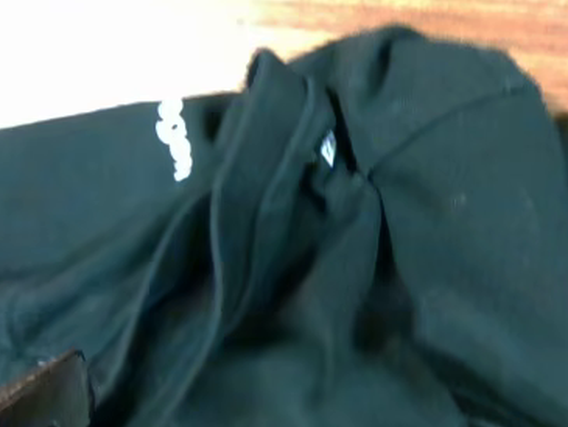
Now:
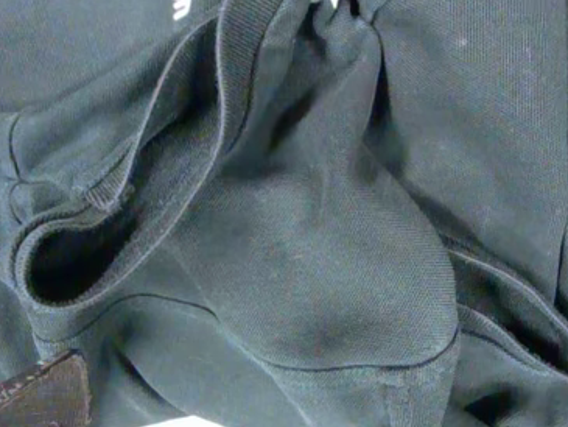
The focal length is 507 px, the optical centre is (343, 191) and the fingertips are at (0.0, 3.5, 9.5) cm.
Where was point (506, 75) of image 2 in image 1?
[510, 229]
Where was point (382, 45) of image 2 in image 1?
[381, 201]
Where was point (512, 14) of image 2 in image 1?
[509, 169]
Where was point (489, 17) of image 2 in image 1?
[486, 173]
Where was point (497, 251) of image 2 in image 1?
[522, 408]
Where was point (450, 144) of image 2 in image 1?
[460, 298]
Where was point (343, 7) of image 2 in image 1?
[339, 164]
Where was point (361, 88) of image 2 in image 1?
[363, 246]
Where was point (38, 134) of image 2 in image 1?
[36, 308]
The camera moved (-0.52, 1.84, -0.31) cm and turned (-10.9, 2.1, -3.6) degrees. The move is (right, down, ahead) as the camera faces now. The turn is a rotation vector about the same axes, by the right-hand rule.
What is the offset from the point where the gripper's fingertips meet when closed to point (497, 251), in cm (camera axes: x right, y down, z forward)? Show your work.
Match in image 1: (522, 408)
Lens distortion: small
Corrected for the turn = (522, 408) rotated by (10.9, -2.1, 3.6) degrees = (481, 309)
Shift in y = 309 - 251 = 58 px
Pixels from centre = 309 - 191 = 118 px
Depth = (focal length × move down - pixels from centre × move ahead) / shift = (507 × 1.84 - 118 × (-0.31)) / 58 = (932.88 - (-36.58)) / 58 = 969.46 / 58 = 16.7 cm
Right of the camera = (x - centre x) × depth / focal length = (497 - 343) × 16.7 / 507 = 5.1 cm
Down from the camera = (y - centre y) × depth / focal length = (251 - 191) × 16.7 / 507 = 2.0 cm
From the fingertips = (right, down, depth) - fingertips = (5.1, 2.0, 16.7) - (0.0, 3.5, 9.5) = (5.1, -1.5, 7.2) cm
Between the fingers? no
